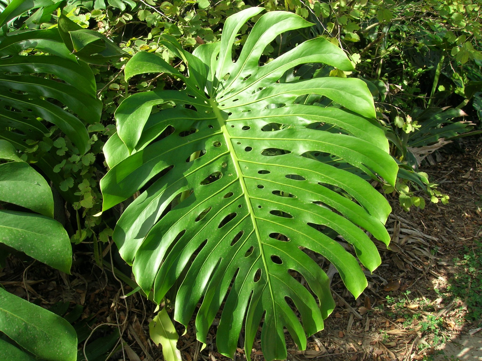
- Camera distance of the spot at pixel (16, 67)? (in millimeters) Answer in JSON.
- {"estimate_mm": 1222}
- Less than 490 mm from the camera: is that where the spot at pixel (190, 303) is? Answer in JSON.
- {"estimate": false}
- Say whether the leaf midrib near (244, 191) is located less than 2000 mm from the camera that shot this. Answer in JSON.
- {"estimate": true}
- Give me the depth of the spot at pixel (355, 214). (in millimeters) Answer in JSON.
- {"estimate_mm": 1148}
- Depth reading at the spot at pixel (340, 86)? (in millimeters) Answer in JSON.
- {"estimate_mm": 1174}
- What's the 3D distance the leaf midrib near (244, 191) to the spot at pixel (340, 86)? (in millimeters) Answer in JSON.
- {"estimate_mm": 324}
